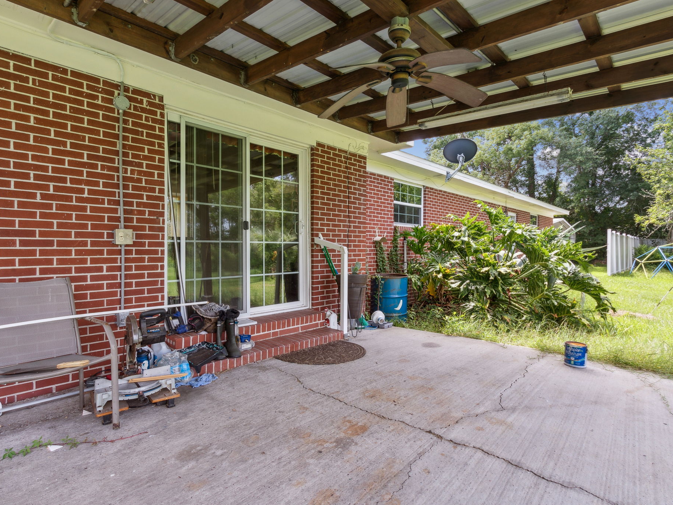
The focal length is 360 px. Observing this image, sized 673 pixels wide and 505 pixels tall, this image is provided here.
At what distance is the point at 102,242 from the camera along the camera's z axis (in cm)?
292

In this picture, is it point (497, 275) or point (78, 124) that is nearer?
point (78, 124)

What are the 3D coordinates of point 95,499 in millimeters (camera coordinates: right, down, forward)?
(-1068, 1095, 1599)

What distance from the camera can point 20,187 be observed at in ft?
8.39

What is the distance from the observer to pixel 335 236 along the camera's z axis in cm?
503

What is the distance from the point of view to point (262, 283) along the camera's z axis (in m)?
4.24

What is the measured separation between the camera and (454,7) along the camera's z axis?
261cm

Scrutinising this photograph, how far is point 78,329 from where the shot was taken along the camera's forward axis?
2576mm

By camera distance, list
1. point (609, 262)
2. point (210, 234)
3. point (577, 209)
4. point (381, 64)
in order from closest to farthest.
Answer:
point (381, 64) < point (210, 234) < point (609, 262) < point (577, 209)

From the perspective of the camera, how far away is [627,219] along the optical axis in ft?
67.0

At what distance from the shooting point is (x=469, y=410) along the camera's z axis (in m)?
2.49

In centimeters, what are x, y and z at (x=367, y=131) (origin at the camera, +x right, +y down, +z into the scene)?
(44, -168, 504)

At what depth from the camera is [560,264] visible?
482cm

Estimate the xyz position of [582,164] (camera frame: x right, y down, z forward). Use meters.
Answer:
(14.24, -5.11, 20.93)

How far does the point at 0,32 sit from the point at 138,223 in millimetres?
1534

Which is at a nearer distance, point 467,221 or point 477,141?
point 467,221

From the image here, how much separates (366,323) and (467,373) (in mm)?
1892

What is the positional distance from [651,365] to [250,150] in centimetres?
451

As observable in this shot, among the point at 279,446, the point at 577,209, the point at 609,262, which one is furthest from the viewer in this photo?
the point at 577,209

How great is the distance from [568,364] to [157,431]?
138 inches

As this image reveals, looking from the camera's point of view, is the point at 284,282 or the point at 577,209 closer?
the point at 284,282

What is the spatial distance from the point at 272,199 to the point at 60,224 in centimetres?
215

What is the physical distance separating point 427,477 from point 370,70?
10.9ft
